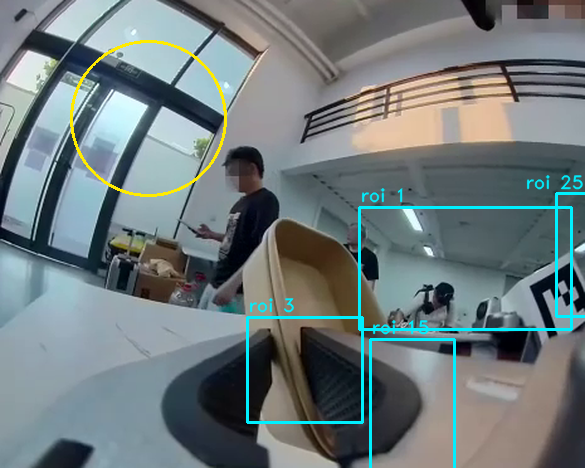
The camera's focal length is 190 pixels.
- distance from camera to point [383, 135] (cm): 189
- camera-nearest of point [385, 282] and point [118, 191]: point [118, 191]
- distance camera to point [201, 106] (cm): 233
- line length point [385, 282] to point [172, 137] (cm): 635
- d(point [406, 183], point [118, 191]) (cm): 399
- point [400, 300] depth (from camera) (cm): 511
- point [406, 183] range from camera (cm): 267
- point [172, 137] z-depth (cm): 220
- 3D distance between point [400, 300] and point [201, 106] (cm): 655
